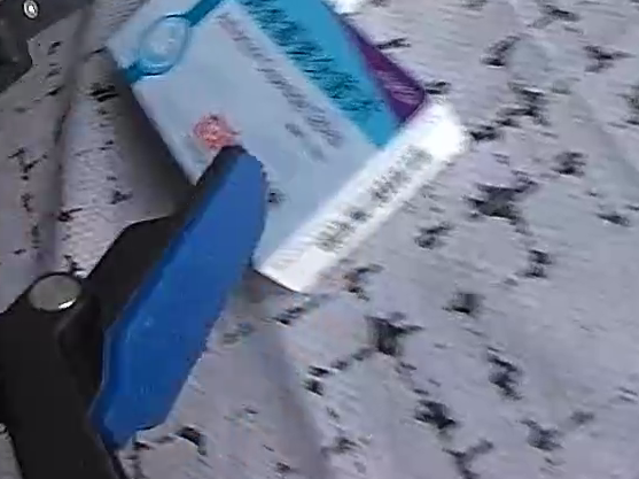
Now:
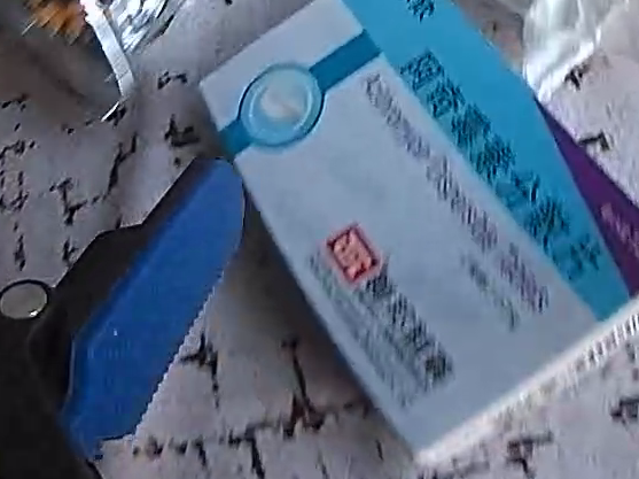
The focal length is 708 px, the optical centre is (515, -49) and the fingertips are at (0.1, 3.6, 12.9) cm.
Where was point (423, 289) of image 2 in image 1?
[262, 147]
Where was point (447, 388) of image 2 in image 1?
[280, 211]
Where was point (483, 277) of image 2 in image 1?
[298, 131]
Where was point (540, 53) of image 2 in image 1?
out of view
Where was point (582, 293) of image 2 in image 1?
[366, 132]
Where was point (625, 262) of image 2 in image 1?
[397, 106]
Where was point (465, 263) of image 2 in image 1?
[287, 124]
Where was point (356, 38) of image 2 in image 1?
out of view
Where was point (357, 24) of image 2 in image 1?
out of view
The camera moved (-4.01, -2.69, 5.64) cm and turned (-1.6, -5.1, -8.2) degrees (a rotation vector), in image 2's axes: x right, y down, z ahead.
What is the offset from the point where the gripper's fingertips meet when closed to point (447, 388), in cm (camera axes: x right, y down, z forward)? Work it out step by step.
In image 1: (280, 211)
Lens distortion: too large to triangulate
Depth ≈ 11.1 cm
Right of the camera ≈ -1.2 cm
Down from the camera ≈ 8.0 cm
Offset = (right, down, depth) − fingertips = (-1.2, 8.0, 11.1) − (0.1, 3.6, 12.9) = (-1.3, 4.4, -1.8) cm
If I closed now, would that point be between the fingertips? no
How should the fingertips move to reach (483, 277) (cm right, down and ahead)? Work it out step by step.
In image 1: (298, 131)
Lens distortion: too large to triangulate
Depth ≈ 12.2 cm
Right of the camera ≈ -0.6 cm
Down from the camera ≈ 6.1 cm
Offset = (right, down, depth) − fingertips = (-0.6, 6.1, 12.2) − (0.1, 3.6, 12.9) = (-0.7, 2.5, -0.7) cm
If I closed now, would that point be between the fingertips? no
